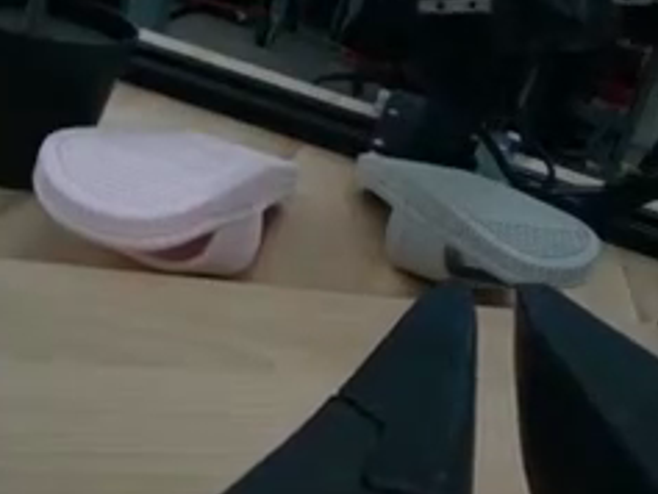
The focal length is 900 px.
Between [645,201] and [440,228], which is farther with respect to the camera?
[645,201]

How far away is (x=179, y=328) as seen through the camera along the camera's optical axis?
14.30 inches

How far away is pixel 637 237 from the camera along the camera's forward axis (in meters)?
0.779

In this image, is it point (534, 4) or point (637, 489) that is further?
point (534, 4)

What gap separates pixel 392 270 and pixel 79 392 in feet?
1.025

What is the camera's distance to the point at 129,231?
408mm

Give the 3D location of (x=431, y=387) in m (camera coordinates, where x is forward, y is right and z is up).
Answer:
(0.076, 0.009, -0.012)

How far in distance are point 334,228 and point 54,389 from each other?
1.130ft

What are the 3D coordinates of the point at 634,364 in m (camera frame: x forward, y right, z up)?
(0.079, 0.027, -0.010)

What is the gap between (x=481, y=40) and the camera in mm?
599

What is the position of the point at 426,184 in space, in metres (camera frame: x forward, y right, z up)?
(0.599, 0.066, 0.042)

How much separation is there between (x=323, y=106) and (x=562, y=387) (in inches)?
30.51

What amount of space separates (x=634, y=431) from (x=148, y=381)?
27.5cm

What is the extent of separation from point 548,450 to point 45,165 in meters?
0.375

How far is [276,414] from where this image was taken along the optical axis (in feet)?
1.087

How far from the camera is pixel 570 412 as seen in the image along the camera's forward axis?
0.081 m

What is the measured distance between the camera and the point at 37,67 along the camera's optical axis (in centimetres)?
51.1

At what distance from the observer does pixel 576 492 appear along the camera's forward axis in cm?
8.1

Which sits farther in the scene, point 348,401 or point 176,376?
point 176,376

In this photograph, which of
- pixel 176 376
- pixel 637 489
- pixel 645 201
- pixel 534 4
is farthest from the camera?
pixel 645 201

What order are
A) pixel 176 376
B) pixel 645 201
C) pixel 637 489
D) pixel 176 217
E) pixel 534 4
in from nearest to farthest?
pixel 637 489, pixel 176 376, pixel 176 217, pixel 534 4, pixel 645 201

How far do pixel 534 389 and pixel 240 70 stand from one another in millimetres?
860

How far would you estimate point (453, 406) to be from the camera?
0.073m
